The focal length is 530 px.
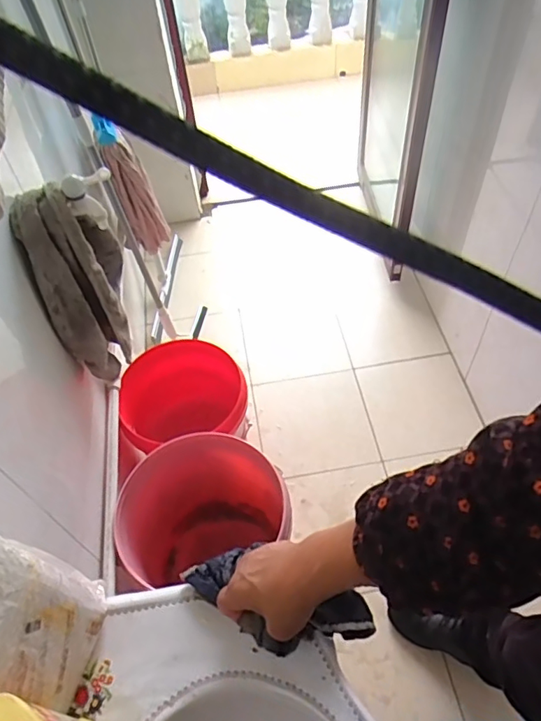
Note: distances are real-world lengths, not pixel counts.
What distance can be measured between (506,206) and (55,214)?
99.0 cm

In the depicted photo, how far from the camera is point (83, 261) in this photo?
33.20 inches

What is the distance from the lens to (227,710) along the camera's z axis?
50.1 centimetres

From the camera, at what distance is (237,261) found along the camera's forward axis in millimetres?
1929

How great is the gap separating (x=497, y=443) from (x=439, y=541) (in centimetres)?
7.8

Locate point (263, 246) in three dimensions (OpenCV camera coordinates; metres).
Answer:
(-0.024, -0.421, 1.943)

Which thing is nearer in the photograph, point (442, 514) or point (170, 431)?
point (442, 514)

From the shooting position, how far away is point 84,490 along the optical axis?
3.296 ft

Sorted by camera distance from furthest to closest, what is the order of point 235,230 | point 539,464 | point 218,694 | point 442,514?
point 235,230, point 218,694, point 442,514, point 539,464

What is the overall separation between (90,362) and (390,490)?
707 mm

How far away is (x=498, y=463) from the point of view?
0.343 metres

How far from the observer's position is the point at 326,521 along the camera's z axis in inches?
51.65

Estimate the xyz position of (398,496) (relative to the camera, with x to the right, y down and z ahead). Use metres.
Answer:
(0.094, 0.100, 0.387)

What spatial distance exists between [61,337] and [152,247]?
0.685 metres

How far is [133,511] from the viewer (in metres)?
1.047

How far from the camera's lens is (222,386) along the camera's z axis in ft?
4.535

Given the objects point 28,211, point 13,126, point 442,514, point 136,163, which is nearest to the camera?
point 442,514

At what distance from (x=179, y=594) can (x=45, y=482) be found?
531mm

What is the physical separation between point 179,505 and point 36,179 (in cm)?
76.6

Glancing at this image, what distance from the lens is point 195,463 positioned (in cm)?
109.6

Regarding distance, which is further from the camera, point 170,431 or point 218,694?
point 170,431

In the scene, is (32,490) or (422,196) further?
(422,196)

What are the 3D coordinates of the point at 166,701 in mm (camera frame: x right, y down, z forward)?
(-97, 319, 492)
